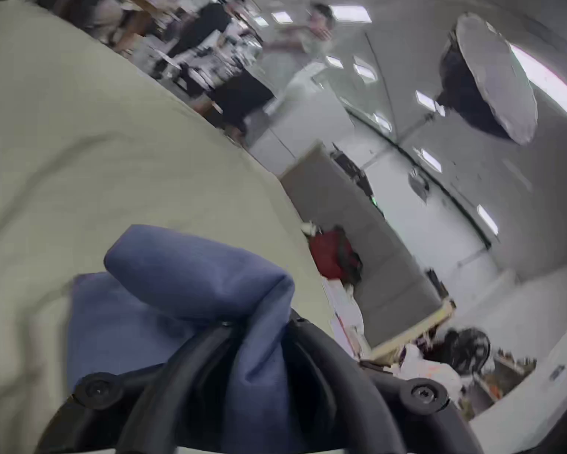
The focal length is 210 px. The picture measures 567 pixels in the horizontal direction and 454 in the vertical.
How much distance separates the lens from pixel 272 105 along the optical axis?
10.597 ft

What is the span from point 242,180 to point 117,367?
0.703 metres

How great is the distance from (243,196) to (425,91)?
6.667m

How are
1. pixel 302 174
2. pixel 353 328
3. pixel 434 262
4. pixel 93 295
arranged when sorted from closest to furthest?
1. pixel 93 295
2. pixel 353 328
3. pixel 302 174
4. pixel 434 262

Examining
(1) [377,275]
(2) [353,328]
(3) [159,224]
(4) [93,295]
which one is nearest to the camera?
(4) [93,295]

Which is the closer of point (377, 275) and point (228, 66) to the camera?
point (377, 275)

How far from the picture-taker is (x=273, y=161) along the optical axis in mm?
3447

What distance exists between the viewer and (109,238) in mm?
196

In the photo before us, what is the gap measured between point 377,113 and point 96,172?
9200 mm

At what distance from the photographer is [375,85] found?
19.891ft

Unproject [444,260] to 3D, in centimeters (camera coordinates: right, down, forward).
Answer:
(435.9, 91.8, 461.9)

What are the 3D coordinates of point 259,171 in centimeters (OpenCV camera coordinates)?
(-12.6, -29.1, 107.3)

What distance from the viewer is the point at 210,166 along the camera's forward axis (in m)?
0.588

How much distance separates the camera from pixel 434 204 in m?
5.261

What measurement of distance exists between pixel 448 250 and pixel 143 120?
21.518 ft

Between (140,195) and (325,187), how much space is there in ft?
3.153

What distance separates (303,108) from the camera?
289.9 cm

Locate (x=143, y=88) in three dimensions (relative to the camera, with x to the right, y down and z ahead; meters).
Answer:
(-0.459, -0.469, 0.499)

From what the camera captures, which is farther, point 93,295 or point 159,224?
point 159,224

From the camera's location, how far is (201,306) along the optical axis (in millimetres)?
99

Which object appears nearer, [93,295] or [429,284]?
[93,295]

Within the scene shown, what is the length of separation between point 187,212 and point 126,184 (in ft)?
0.422

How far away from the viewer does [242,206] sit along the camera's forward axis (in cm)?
60.5
